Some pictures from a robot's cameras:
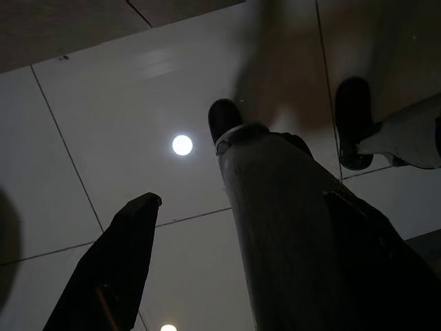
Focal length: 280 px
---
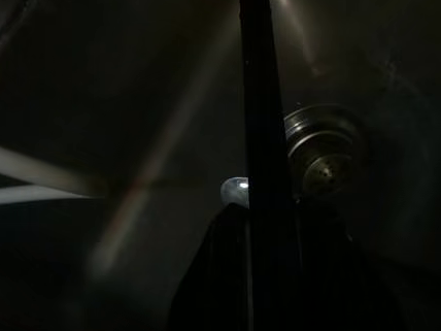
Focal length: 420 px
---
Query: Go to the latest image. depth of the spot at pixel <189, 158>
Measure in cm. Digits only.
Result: 42.2
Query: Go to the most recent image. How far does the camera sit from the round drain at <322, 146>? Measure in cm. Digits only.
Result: 37.1
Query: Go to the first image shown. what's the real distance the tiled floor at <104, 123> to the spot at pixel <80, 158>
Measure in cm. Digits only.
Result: 9.6
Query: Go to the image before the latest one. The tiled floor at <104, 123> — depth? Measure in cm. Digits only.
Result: 58.0
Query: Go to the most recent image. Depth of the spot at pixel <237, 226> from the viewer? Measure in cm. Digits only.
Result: 9.2
